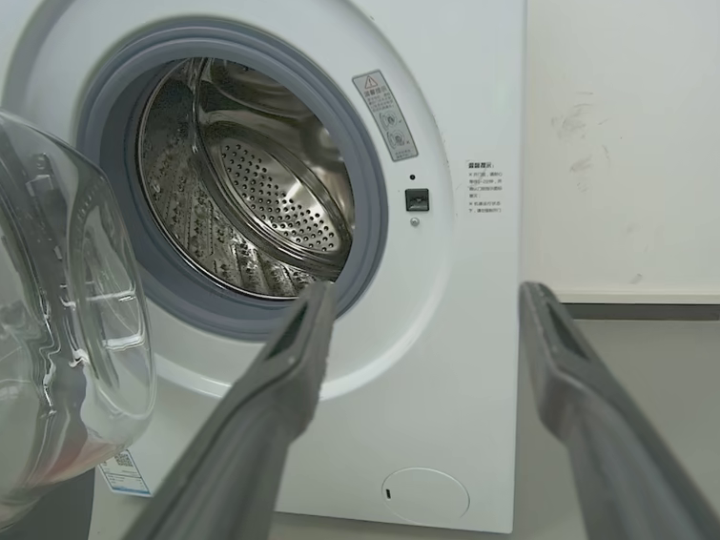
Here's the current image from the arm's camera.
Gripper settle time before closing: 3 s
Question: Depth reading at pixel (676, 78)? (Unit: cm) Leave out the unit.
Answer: 80.6

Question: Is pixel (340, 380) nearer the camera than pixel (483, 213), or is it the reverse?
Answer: pixel (483, 213)

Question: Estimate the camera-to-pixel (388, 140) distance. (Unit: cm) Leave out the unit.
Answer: 43.1

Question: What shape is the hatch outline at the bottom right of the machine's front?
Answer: It's an oval, wider than it is tall.

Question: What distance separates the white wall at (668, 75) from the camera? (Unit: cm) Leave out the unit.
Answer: 80.8

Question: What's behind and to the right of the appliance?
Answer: A plain wall, off-white on top with some scuff marks and grey lower down.

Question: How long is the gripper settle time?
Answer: The gripper settle time is 3 s.

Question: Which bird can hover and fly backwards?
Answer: The hummingbird

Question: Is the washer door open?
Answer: Yes, it's swung open to the left.

